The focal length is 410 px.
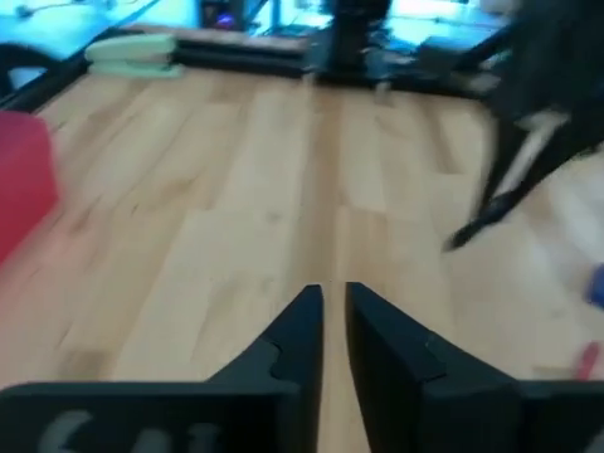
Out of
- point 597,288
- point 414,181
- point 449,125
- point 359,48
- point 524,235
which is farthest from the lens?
point 359,48

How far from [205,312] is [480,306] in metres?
0.20

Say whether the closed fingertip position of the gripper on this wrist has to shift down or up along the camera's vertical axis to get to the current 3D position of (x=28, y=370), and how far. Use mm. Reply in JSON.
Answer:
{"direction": "down", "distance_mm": 64}

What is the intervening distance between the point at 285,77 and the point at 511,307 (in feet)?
1.46

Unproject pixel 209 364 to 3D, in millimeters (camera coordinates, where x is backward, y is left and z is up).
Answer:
(-246, 56, -84)

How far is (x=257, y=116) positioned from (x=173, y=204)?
0.637ft

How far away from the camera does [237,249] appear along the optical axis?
1.059 ft

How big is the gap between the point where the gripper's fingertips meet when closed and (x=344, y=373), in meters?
0.16

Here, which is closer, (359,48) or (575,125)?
(575,125)

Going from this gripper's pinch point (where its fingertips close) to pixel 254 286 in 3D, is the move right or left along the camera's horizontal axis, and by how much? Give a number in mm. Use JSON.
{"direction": "left", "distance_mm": 42}

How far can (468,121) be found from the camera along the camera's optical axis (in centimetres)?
54.2

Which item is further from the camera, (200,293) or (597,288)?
(597,288)

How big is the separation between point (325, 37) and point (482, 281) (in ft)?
1.58

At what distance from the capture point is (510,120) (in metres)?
0.25

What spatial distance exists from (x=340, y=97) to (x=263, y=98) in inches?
4.22

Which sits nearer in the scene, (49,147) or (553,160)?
(553,160)

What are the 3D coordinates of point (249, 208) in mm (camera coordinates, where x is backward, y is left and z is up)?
(-365, 47, 16)

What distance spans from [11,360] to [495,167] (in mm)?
324

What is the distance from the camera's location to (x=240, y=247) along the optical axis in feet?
1.07

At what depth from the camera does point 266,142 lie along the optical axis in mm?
454

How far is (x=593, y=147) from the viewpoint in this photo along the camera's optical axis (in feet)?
0.78

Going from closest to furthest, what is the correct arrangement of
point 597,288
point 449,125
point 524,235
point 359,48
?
point 597,288 → point 524,235 → point 449,125 → point 359,48

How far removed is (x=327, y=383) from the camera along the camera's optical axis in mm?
244

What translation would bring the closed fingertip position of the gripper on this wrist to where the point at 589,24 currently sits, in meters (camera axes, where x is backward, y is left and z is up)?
(-0.075, -0.121, 0.111)

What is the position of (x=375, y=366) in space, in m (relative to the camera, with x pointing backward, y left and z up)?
(-0.077, -0.014, -0.026)

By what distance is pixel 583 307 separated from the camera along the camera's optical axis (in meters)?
0.31

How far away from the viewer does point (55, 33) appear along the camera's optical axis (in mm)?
2903
